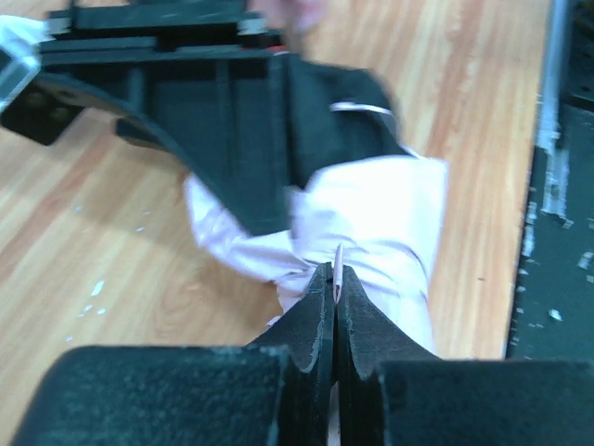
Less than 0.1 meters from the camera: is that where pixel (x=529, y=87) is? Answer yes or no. No.
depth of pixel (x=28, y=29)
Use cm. ~20.5 centimeters.
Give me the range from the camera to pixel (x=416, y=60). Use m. ~0.305 meters.
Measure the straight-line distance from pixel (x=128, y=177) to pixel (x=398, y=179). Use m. ~0.174 meters.
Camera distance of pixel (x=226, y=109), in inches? ~6.7 inches.
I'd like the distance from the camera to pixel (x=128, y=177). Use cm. ~25.6 centimeters.
